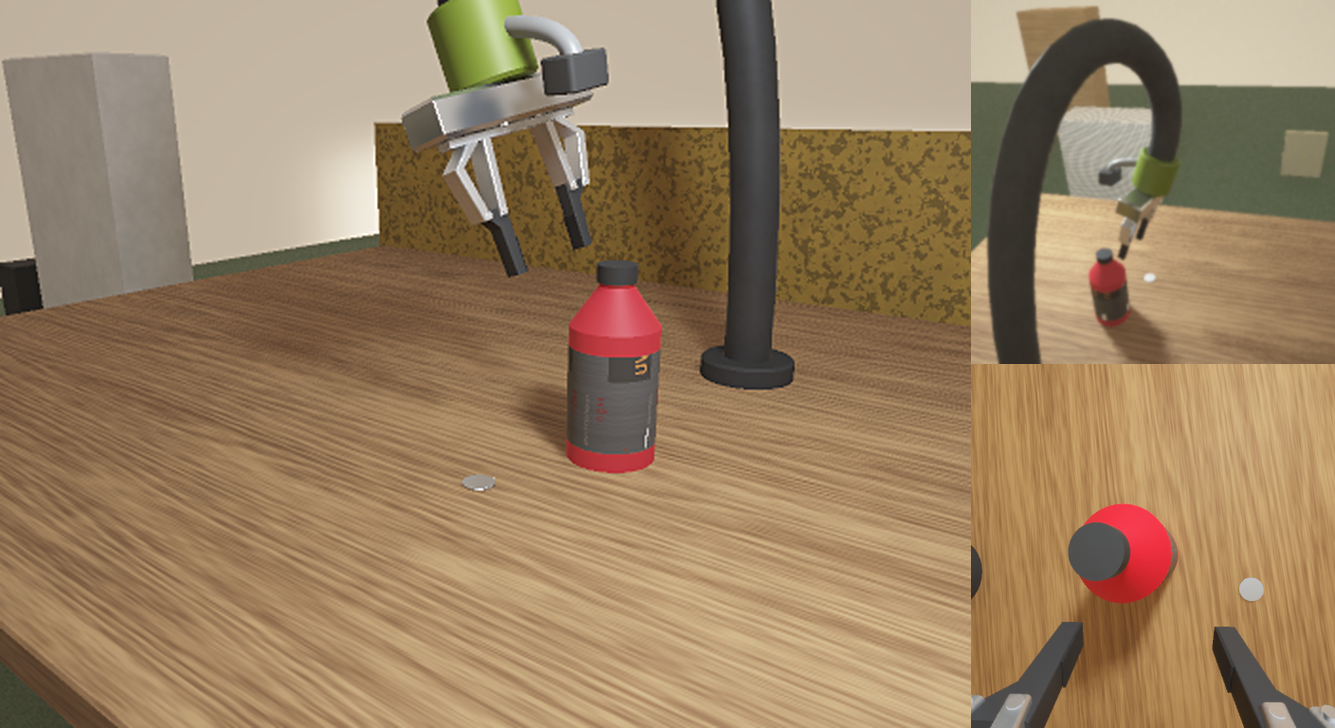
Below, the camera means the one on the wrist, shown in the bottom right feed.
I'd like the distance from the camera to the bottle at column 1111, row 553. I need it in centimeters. about 12.2 cm
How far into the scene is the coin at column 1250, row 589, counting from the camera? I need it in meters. about 0.252 m
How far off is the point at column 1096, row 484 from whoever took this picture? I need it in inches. about 11.2 in
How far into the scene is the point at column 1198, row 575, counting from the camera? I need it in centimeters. about 26.3 cm
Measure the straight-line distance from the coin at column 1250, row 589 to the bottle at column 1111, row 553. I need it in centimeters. about 18.3 cm
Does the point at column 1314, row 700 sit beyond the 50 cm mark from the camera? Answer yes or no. no
